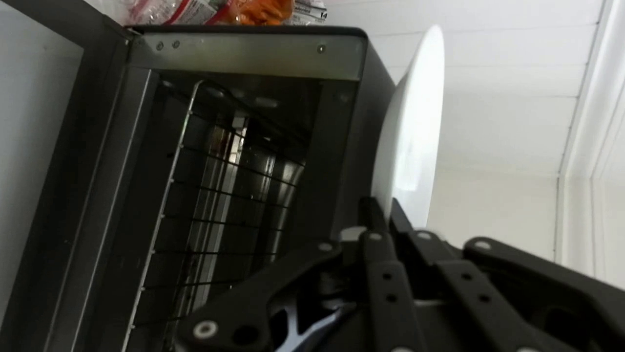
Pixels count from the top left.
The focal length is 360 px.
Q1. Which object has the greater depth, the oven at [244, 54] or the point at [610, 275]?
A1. The point at [610, 275] sits farther back.

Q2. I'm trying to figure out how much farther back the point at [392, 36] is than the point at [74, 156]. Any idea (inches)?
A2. It's 26.4 in farther away.

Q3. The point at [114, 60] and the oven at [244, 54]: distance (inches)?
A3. ~3.9 in

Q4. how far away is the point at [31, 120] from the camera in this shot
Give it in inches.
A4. It's 9.1 in away.

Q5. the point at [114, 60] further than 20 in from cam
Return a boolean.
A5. false

